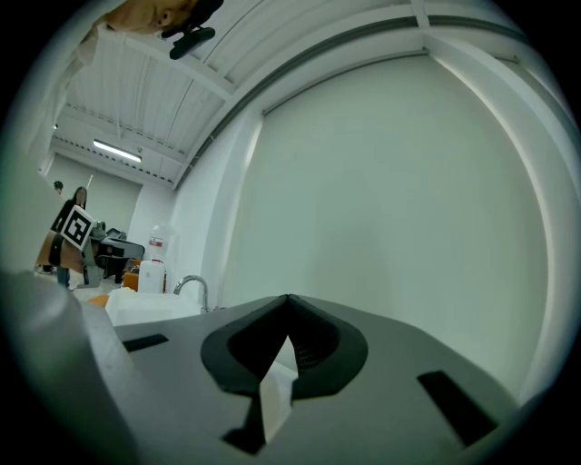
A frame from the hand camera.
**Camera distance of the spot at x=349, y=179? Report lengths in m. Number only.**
0.475

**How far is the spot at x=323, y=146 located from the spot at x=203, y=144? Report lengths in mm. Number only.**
2172

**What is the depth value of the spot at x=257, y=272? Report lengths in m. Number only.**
0.639

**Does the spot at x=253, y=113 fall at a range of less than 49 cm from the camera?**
No.

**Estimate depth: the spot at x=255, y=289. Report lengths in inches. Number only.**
24.4

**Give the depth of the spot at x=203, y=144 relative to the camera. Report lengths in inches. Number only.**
69.8

